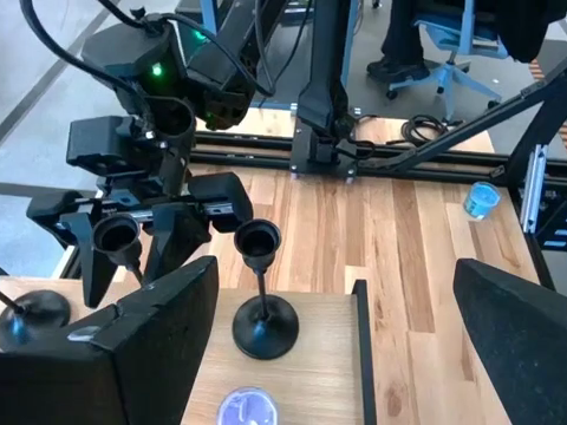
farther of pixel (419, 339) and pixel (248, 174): pixel (248, 174)
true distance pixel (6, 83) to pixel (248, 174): 238.6 centimetres
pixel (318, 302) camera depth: 41.3 centimetres
